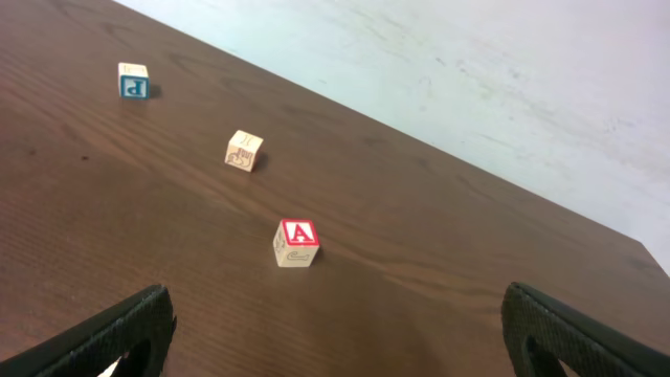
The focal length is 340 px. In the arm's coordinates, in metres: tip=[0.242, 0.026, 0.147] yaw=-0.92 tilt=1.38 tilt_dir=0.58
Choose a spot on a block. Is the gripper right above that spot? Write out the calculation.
Block: at (296, 239)
Spot straight below the gripper: below the image
Gap right in the image ≈ 0.011 m
Gap up in the image ≈ 0.151 m
Image right, in the arm's axes = (cos(yaw), sin(yaw)) = (cos(-0.92), sin(-0.92)) = (0.606, -0.796)
Image up, in the arm's axes = (-sin(yaw), cos(yaw)) = (0.796, 0.606)
Move = gap right * image right + gap up * image up = 0.011 * (0.606, -0.796) + 0.151 * (0.796, 0.606) = (0.127, 0.083) m
New position = tip + move = (0.242, 0.026) + (0.127, 0.083) = (0.369, 0.109) m
Length of the move = sqrt(0.127^2 + 0.083^2) = 0.152 m
Lined up (within 0.02 m)? 0.152 >= 0.02, so no
